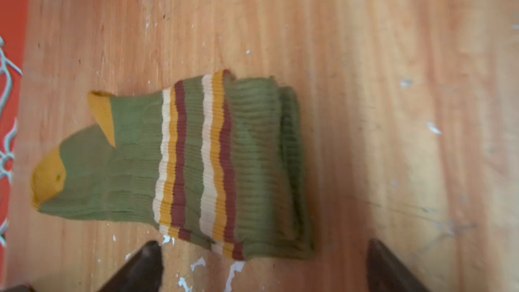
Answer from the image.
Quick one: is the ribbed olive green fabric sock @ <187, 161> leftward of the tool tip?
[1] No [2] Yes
2
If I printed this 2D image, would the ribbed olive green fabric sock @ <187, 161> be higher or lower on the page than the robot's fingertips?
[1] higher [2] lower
1
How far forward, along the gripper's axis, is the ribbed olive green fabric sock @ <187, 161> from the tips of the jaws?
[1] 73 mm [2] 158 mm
1
